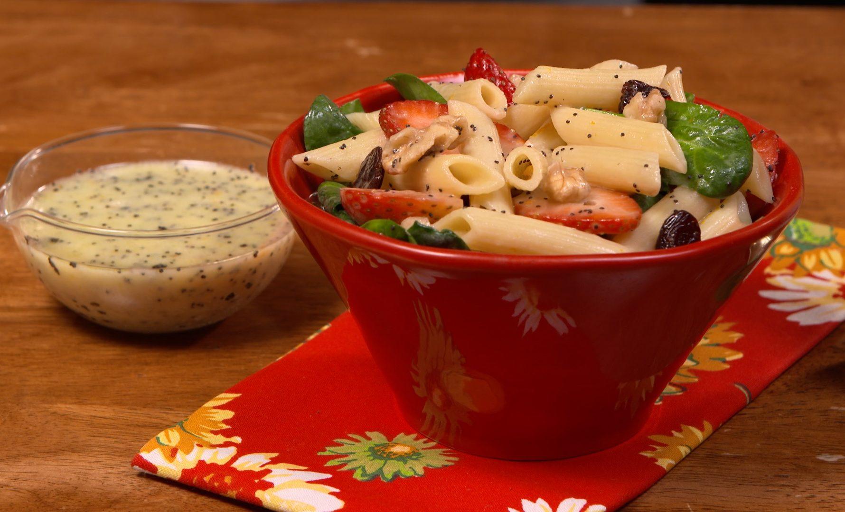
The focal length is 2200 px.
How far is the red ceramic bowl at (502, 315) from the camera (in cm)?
66.5
